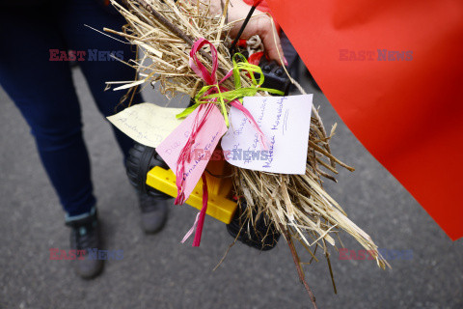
[request] does the camera sit more than 50 inches from the pink ribbon at (198, 126)
[reply] no
[request] Estimate depth: the handwritten note card at (200, 144). [inches]
[reply] Somewhere near 21.7 inches.
[request] Is pixel (416, 87) in front of pixel (186, 145), as seen from the camera?
[reply] yes
[request] distance camera the white paper card at (276, 130)
[inches]
[reply] Around 21.1 inches.
[request] How far away from the viewer does the green ribbon at (231, 93) sit (inches)?
[reply] Estimated at 21.7 inches.
